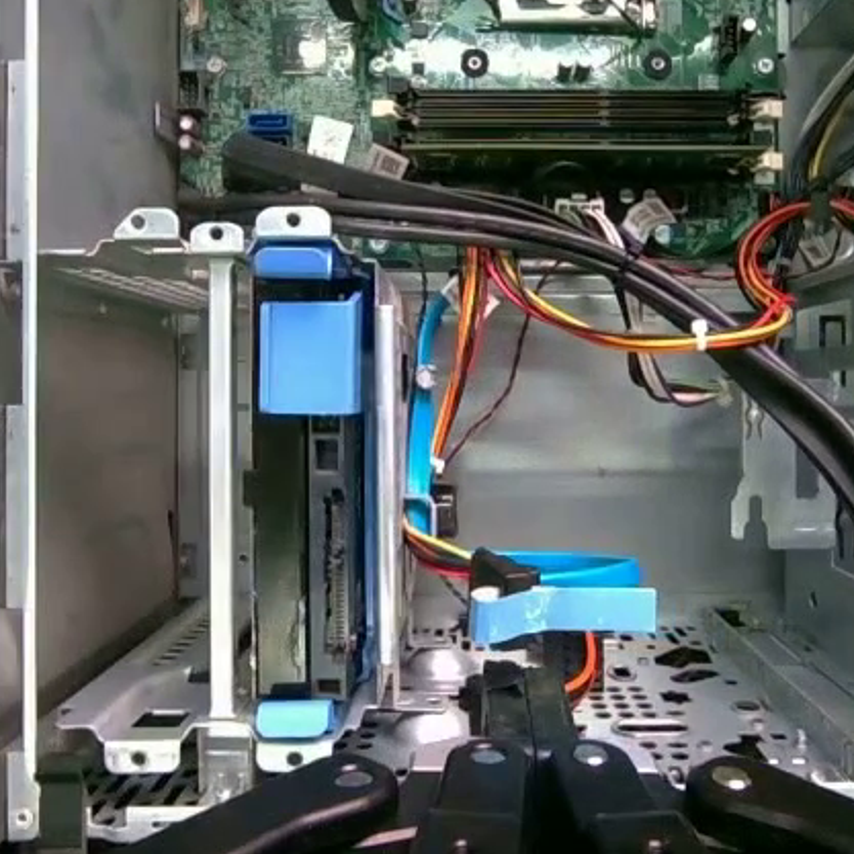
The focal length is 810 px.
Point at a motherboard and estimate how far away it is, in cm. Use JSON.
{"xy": [553, 41], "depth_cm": 32.9}
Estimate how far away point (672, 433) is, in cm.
34.4
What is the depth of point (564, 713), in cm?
13.1
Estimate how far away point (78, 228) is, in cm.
25.3
